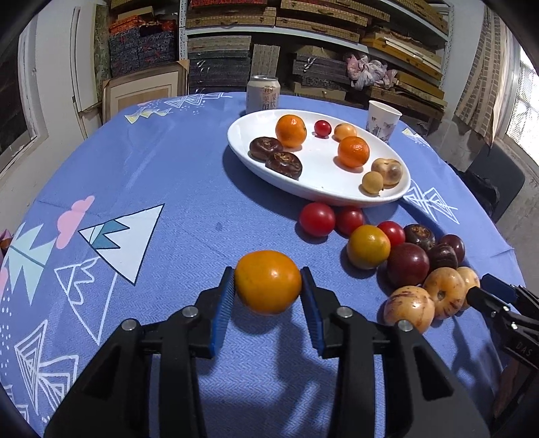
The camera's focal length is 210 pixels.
is the round orange-yellow tomato at column 266, row 277 over 20 mm wide
Reply YES or NO.
YES
I need to know which is nearer the camera, the round orange-yellow tomato at column 266, row 277 or the dark maroon fruit at column 418, row 235.
round orange-yellow tomato
What is the distance between the camera and the blue patterned cloth (mm)? Number only.
179
Of the white oval plate and the paper cup, which has the smaller depth?
white oval plate
